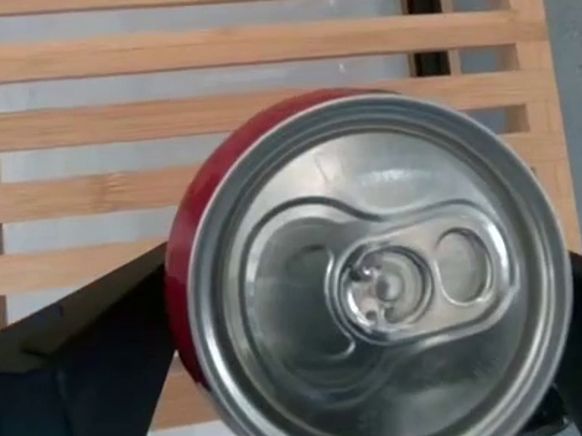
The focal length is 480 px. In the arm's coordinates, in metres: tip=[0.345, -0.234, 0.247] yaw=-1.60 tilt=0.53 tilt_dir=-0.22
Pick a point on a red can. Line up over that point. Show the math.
Red can: pixel (374, 276)
Spot straight below the gripper: (352, 267)
Offset right in the image ≈ -0.003 m
Offset up in the image ≈ -0.001 m
Image right, in the arm's axes = (cos(yaw), sin(yaw)) = (cos(-1.60), sin(-1.60)) = (-0.029, -1.000)
Image up, in the arm's axes = (-sin(yaw), cos(yaw)) = (1.000, -0.029)
Move = offset right * image right + offset up * image up = -0.003 * (-0.029, -1.000) + (-0.001) * (1.000, -0.029) = (-0.001, 0.003) m
Target = tip + move = (0.345, -0.234) + (-0.001, 0.003) = (0.344, -0.231) m
Length of the move = sqrt((-0.001)^2 + 0.003^2) = 0.003 m
Lined up to begin with (within 0.02 m)? 0.003 < 0.02, so yes
